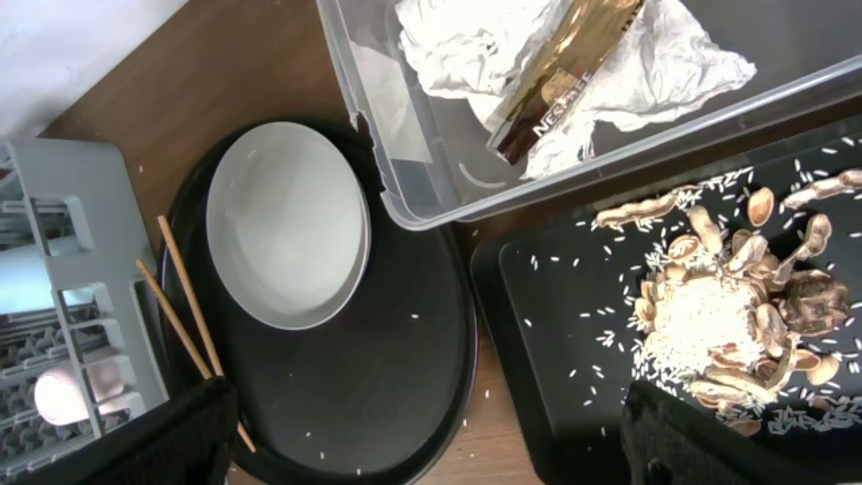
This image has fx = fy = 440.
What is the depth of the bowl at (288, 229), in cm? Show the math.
Real size ~ 18.8 cm
Opposite edges: (288, 123), (288, 329)
Apparent size = 329 - 123 = 206 px
Depth = focal length * real size / apparent size = 440 * 18.8 / 206 = 40.2 cm
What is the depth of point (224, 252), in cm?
43.2
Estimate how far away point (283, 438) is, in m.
0.444
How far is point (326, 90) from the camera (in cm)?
38.9
